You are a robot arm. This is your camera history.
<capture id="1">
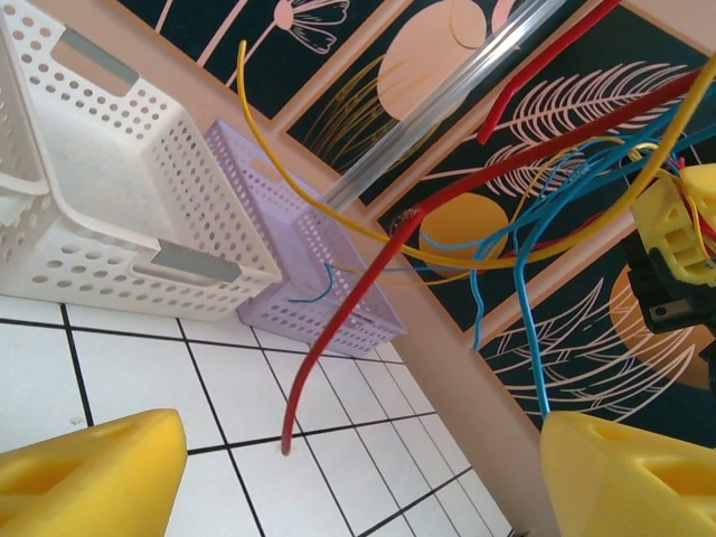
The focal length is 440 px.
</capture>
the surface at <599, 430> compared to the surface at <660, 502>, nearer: The surface at <660, 502>.
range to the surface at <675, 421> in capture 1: 26 inches.
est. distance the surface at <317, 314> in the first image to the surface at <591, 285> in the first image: 20 inches.
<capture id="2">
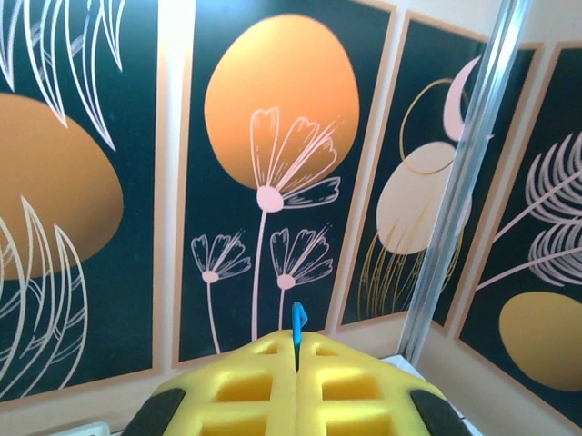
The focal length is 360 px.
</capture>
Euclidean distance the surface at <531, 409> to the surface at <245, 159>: 28 inches.
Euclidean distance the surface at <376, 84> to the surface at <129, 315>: 21 inches.
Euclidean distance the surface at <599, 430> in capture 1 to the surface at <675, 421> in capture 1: 29 inches.
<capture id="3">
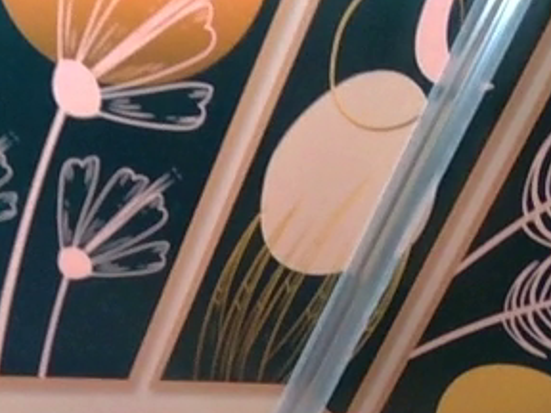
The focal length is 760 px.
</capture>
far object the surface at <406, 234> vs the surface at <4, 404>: The surface at <406, 234>.
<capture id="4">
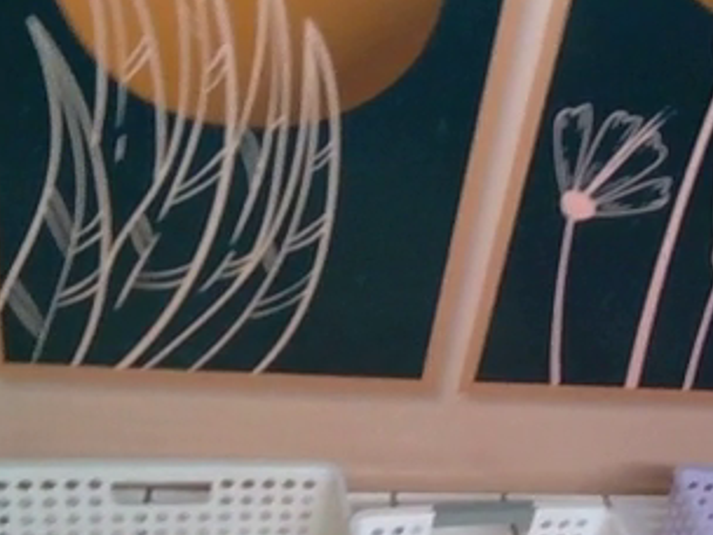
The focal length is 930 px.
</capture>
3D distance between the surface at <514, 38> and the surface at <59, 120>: 11 inches.
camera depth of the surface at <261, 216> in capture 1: 19 inches.
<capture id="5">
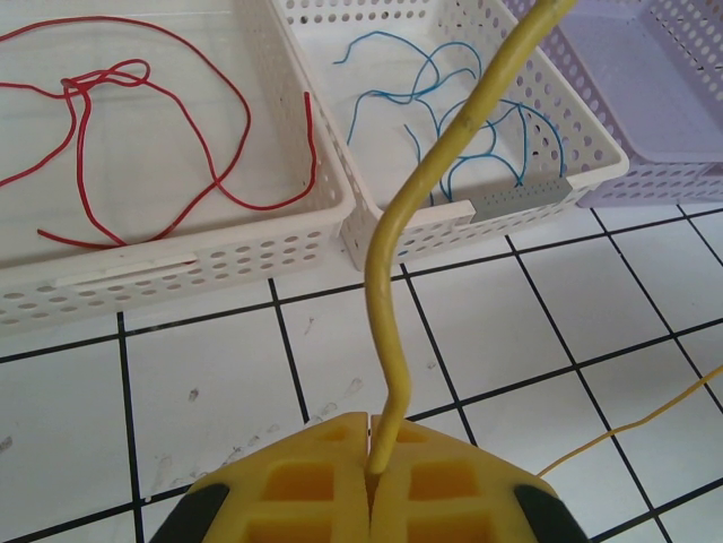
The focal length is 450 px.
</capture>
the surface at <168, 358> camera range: 11 inches.
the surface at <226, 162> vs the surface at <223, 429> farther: The surface at <226, 162>.
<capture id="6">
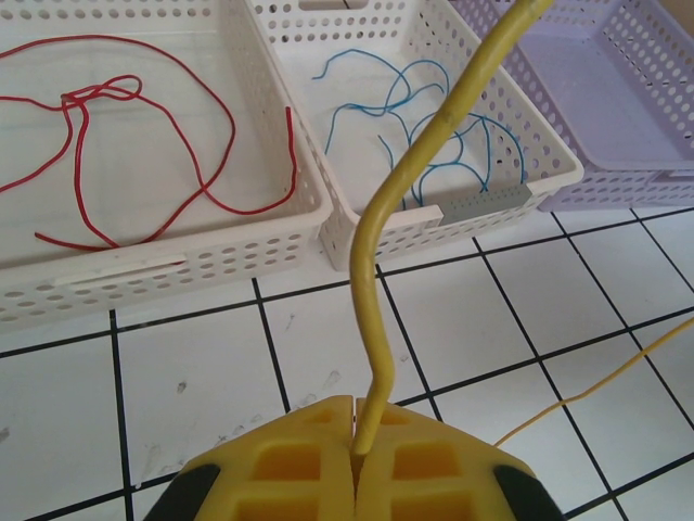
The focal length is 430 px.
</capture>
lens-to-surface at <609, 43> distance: 23 inches.
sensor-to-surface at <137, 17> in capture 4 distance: 23 inches.
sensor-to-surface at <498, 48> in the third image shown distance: 35 inches.
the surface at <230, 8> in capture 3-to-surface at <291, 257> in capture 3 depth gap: 7 inches.
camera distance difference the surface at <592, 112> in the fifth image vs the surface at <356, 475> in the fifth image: 12 inches.
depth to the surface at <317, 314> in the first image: 20 inches.
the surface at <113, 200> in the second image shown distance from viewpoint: 19 inches.
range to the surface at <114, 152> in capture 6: 14 inches.
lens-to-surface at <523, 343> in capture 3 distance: 32 inches.
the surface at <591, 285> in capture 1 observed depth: 29 inches.
